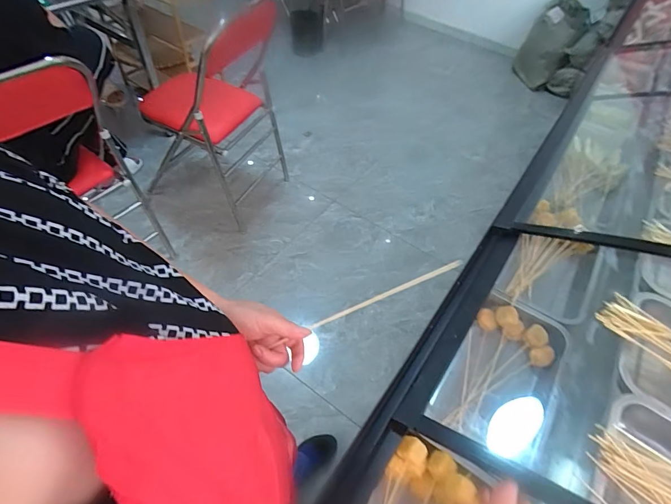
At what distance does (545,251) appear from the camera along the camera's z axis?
74.2cm

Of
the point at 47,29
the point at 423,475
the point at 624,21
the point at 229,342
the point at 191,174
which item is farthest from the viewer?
the point at 191,174

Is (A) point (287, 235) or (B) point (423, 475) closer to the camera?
(B) point (423, 475)

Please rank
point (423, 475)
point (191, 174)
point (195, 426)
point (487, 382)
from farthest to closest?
1. point (191, 174)
2. point (487, 382)
3. point (423, 475)
4. point (195, 426)

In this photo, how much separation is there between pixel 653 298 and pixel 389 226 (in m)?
1.27

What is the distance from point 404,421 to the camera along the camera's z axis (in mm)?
441

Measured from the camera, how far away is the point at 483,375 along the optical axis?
0.63m

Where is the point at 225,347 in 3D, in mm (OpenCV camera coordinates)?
(-82, 70, 271)

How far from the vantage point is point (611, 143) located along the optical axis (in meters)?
0.95

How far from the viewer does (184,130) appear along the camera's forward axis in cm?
136.7

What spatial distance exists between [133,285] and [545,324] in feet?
2.31

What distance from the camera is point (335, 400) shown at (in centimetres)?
129.0

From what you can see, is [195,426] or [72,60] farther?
[72,60]

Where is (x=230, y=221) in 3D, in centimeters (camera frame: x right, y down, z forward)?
(-49.0, -14.4, 171.6)

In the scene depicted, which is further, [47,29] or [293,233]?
[293,233]

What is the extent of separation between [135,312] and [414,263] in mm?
1518

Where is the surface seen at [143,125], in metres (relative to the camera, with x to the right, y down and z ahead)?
(-1.075, -0.706, 2.052)

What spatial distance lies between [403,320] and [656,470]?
1076 millimetres

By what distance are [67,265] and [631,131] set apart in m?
1.25

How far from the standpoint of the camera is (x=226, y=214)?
1.76 m

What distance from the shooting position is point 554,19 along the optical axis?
211.5cm

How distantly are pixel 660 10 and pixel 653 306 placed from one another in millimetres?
1886

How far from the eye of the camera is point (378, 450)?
1.451ft
